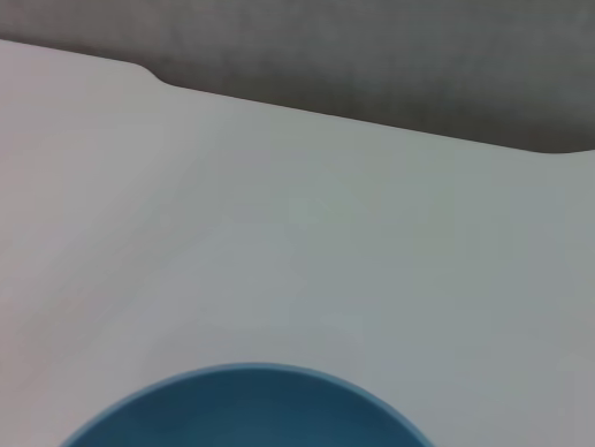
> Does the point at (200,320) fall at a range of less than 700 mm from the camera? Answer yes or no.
yes
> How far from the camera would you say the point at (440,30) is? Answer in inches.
20.6 in
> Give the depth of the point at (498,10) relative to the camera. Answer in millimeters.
496 mm
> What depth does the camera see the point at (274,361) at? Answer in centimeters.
36.3 cm
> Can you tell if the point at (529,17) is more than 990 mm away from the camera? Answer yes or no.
no
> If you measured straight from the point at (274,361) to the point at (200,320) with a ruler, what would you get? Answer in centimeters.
5.2 cm
